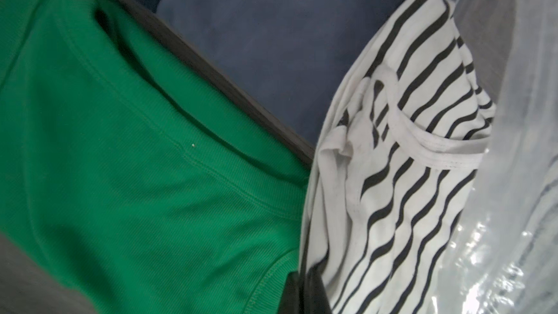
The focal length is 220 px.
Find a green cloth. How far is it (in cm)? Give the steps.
Pixel: (144, 190)
Opposite edges: (47, 270), (204, 81)
Size in the image = sqrt((204 - 47)^2 + (270 - 81)^2) = 246 px
Physical size: about 17.0 cm
Distance from the camera = focal length * physical size / size in the image = 220 * 17.0 / 246 = 15.2 cm
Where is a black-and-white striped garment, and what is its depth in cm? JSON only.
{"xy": [401, 146], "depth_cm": 15.7}
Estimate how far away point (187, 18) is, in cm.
13.9
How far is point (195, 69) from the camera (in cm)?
14.7
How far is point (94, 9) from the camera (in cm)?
12.1
